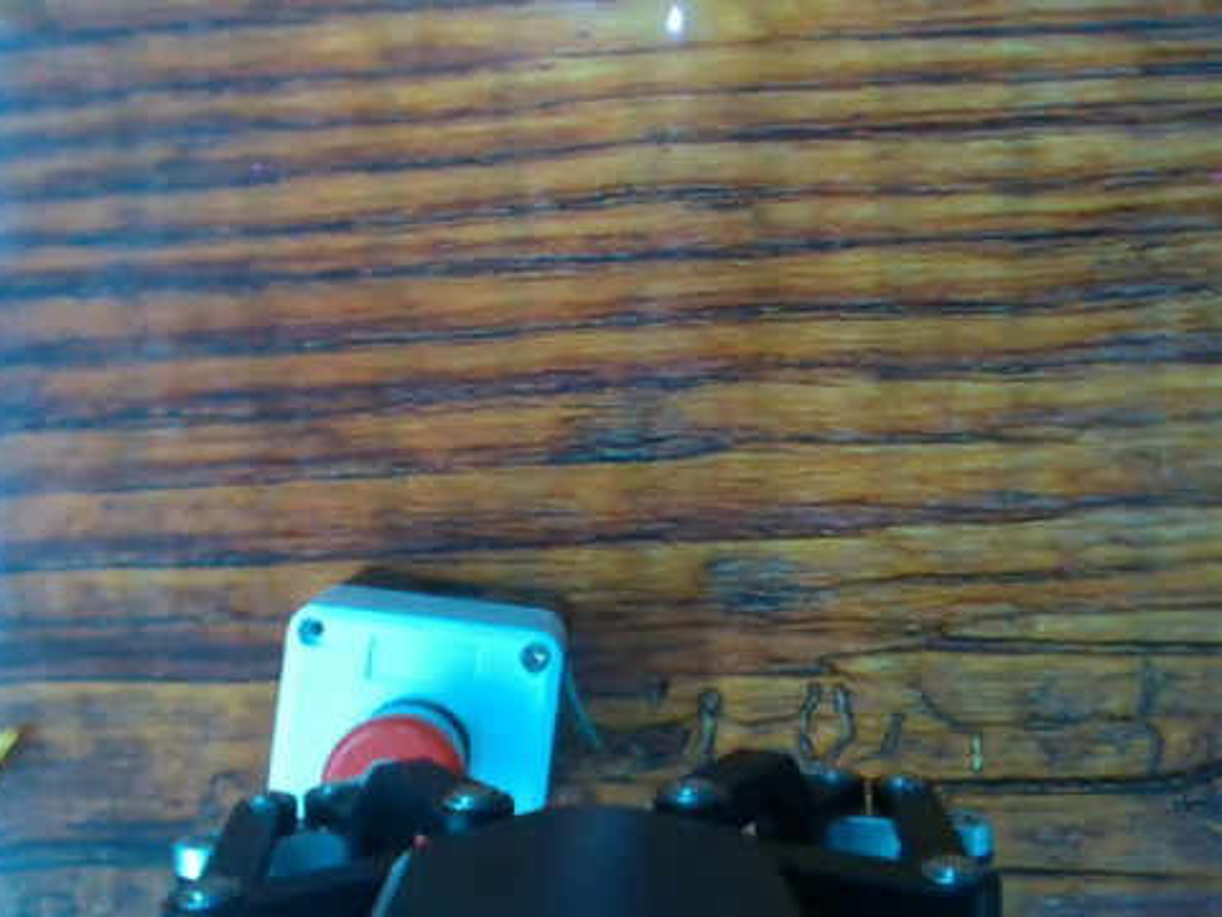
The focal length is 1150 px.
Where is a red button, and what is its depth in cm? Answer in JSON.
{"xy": [395, 737], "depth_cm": 22.3}
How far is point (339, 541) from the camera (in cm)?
36.2
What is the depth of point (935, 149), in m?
0.357
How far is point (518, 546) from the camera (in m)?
0.363
